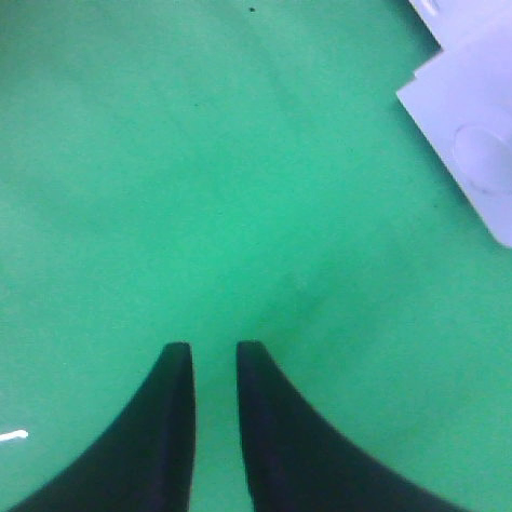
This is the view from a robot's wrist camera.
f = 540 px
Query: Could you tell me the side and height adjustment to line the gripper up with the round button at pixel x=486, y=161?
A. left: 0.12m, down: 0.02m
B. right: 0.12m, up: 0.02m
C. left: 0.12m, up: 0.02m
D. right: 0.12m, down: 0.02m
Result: B.
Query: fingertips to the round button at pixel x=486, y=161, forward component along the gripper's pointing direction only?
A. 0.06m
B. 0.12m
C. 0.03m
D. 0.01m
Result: B.
